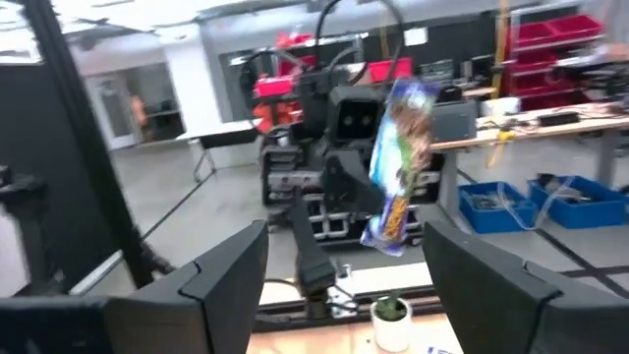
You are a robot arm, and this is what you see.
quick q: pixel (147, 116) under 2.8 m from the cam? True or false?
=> false
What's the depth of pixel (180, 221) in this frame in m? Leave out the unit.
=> 3.33
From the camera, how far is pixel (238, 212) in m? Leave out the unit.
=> 3.33
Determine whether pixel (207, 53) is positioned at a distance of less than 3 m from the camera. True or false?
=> false
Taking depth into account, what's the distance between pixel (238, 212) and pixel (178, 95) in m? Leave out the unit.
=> 2.63
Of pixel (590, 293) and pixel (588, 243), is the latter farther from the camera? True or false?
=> true
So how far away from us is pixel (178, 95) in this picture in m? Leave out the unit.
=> 4.91
